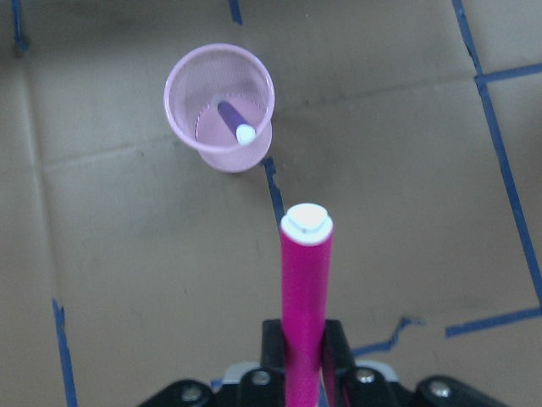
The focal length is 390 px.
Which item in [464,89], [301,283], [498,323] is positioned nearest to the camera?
[301,283]

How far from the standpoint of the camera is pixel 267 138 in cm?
38.0

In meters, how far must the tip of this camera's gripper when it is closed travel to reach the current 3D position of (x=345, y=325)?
0.244

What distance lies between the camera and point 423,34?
422 mm

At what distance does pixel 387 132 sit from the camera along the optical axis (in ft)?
1.345

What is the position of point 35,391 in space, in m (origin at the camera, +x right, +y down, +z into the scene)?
(-0.237, 0.188, 0.384)

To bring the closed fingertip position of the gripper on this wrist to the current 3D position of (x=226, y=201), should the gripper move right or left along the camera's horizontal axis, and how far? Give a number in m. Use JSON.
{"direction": "left", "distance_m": 0.062}

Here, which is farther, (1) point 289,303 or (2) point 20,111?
(2) point 20,111

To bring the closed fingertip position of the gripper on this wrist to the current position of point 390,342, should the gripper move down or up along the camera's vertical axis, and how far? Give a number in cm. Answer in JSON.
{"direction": "down", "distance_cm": 7.9}

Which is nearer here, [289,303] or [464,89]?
[289,303]

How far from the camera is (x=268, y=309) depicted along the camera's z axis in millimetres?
391

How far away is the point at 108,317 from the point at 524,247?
1.392 ft

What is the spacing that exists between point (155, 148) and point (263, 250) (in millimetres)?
156

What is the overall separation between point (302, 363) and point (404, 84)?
352 mm

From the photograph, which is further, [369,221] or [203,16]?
[203,16]

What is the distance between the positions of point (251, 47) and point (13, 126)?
0.270 metres

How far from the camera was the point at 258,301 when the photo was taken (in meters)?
0.392

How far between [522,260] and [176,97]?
369mm

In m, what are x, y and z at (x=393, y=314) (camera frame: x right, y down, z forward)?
(0.117, 0.112, 0.388)

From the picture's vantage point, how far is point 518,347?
15.07 inches

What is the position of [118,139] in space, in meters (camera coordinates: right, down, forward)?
(-0.166, -0.065, 0.414)

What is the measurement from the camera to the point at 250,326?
0.389 metres

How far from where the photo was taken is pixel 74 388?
1.261 ft

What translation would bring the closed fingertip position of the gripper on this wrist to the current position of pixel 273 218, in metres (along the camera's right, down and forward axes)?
(-0.013, -0.042, 0.242)

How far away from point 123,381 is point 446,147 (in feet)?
1.322

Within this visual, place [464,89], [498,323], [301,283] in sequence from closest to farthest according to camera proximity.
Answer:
[301,283] → [498,323] → [464,89]

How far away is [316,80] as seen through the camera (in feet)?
1.371
